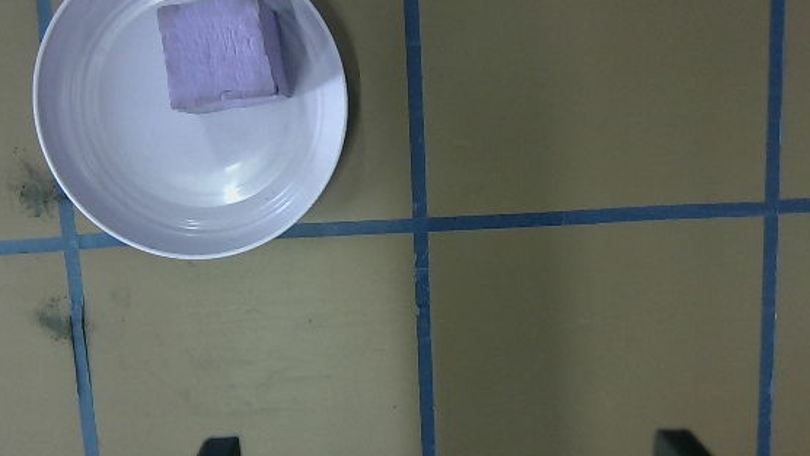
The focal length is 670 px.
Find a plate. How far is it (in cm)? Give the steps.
Location: (179, 184)
Edges: (34, 100), (345, 100)
Apparent size = 345 − 34 = 311 px
True size ≈ 19.9 cm
Depth = focal length × true size / apparent size = 670 × 19.9 / 311 = 42.9 cm
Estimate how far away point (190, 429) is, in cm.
48.2
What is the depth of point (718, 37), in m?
0.449
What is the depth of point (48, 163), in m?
0.431
